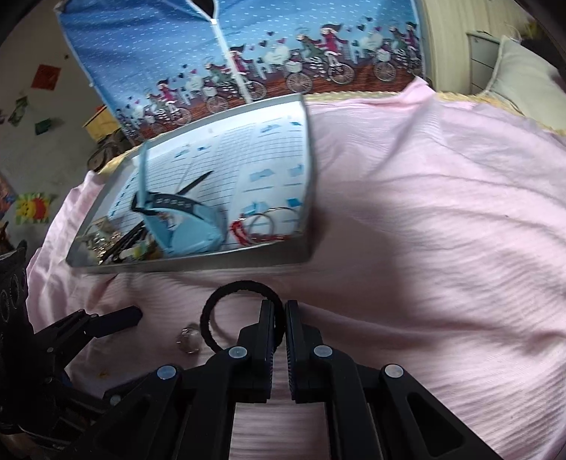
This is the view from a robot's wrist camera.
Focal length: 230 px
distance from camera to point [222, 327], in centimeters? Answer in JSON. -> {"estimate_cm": 14}
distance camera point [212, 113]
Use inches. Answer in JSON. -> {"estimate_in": 36}
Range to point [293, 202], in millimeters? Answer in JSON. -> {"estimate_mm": 197}
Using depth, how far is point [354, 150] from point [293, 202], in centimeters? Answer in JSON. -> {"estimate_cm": 8}
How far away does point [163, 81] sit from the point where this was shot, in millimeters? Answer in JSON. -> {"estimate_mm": 764}
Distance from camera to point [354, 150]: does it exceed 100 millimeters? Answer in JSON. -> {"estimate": true}
